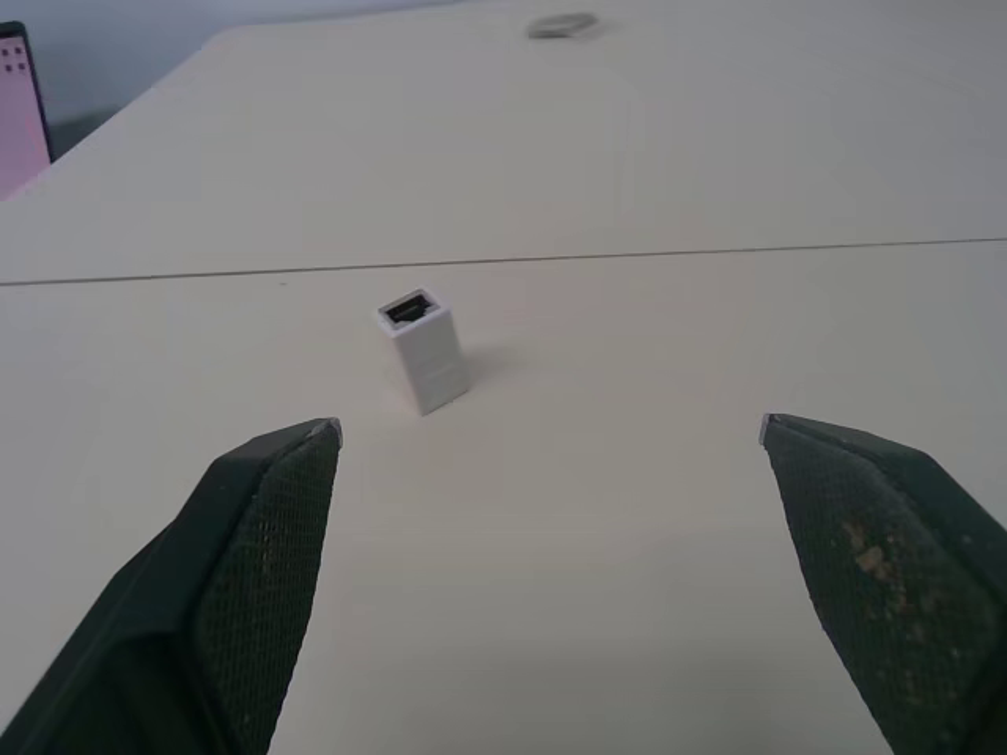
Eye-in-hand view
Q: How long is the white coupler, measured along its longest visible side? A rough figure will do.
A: The object referred to as the white coupler is roughly 4 centimeters long.
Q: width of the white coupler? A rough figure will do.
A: Side to side, the width of the white coupler is about 2 centimeters.
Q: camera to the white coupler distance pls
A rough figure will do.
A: From the viewpoint of this photo, the white coupler is 19 centimeters away.
